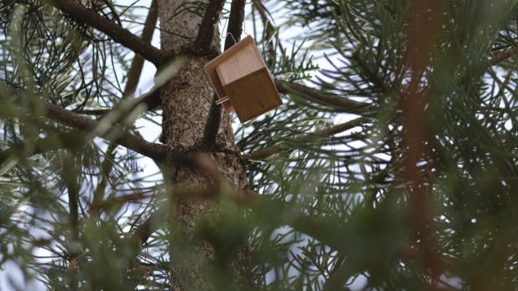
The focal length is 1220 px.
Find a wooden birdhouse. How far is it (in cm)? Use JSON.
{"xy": [243, 81], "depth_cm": 274.2}
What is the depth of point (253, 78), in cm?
273.3
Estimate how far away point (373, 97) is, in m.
2.126
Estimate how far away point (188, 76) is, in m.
3.318
